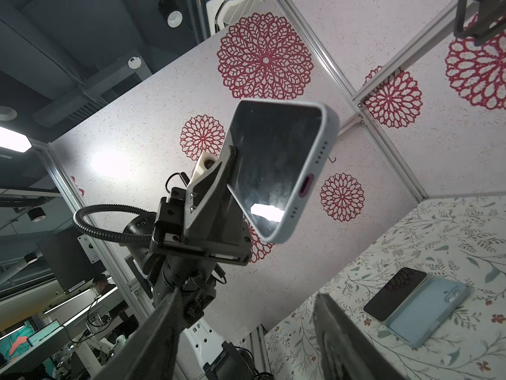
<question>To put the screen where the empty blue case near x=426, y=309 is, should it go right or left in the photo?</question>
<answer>Right</answer>
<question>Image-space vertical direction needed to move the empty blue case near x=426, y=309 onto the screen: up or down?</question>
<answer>Up</answer>
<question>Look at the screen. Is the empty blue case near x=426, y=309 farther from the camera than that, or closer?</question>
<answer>Farther</answer>
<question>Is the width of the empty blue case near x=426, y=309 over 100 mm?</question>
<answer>No</answer>
